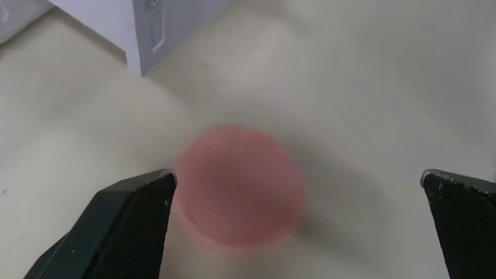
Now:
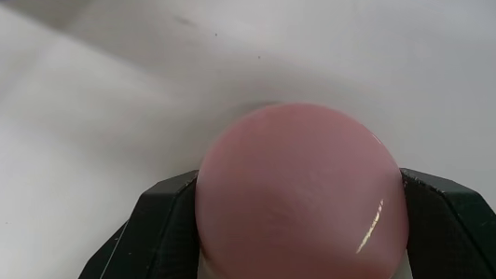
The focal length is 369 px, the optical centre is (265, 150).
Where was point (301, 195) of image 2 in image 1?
[258, 194]
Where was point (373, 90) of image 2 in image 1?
[320, 138]
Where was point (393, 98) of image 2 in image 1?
[332, 145]
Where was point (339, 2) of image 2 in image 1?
[309, 77]
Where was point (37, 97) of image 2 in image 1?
[107, 114]
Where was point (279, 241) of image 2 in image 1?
[241, 217]
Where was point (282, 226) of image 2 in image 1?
[244, 209]
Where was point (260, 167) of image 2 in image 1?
[237, 175]
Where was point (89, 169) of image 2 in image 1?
[135, 163]
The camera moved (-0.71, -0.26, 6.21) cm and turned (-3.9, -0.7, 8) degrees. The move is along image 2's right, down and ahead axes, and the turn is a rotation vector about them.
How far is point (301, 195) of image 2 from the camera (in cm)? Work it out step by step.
Match in image 1: (258, 194)
Lens distortion: small
With the camera's turn undone = (258, 194) rotated by (3.9, 0.7, -8) degrees = (267, 169)
Shift in x = 267 - 301 = -34 px
Pixels from centre = 267 - 265 = 2 px
Depth = (focal length * move right - pixels from centre * move ahead) / shift = (369 * (-0.71) - 2 * 6.21) / (-34) = (-261.99 - 12.42) / (-34) = -274.41 / (-34) = 8.1 cm
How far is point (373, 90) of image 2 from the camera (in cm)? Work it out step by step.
Match in image 1: (320, 138)
Lens distortion: small
With the camera's turn undone = (320, 138) rotated by (3.9, 0.7, -8) degrees = (321, 105)
Shift in x = 321 - 373 = -52 px
Pixels from centre = 321 - 265 = 56 px
Depth = (focal length * move right - pixels from centre * move ahead) / shift = (369 * (-0.71) - 56 * 6.21) / (-52) = (-261.99 - 347.76) / (-52) = -609.75 / (-52) = 11.7 cm
